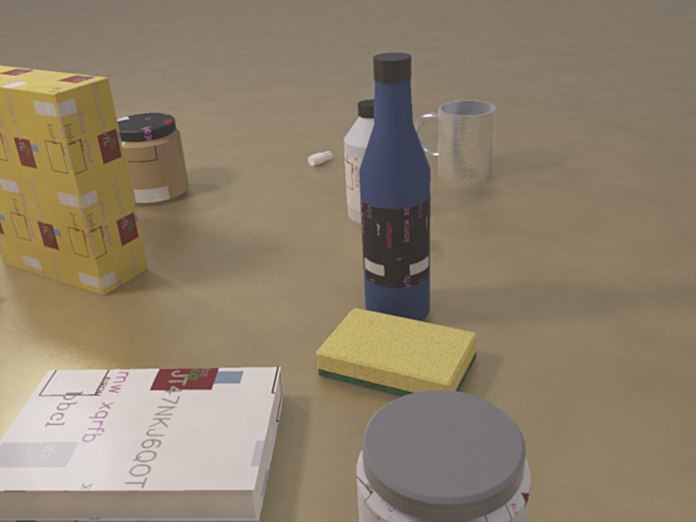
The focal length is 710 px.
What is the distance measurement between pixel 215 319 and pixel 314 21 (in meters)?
1.63

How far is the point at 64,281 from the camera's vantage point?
0.74 m

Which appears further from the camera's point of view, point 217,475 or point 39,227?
point 39,227

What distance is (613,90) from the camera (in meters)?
1.27

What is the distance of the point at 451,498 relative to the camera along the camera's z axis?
314mm

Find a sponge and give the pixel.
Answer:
(397, 354)

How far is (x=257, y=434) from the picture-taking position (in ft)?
1.56

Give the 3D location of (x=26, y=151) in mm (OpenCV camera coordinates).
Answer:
(-305, -104, 673)

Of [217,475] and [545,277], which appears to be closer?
[217,475]

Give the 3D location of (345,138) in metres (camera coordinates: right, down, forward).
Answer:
(-0.002, -0.139, 0.806)

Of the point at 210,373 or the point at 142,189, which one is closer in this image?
the point at 210,373

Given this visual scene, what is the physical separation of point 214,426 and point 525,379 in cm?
24.3

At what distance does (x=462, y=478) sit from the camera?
32.4cm

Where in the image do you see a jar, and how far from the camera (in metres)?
[153,157], 0.881 metres

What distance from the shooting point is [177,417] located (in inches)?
19.57

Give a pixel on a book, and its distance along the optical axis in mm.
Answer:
(142, 446), 472 mm

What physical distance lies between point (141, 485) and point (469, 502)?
22.5 centimetres

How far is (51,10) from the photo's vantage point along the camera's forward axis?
8.596ft

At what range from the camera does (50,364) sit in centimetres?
60.9

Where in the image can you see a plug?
(319, 157)

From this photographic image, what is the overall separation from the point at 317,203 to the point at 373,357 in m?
0.37
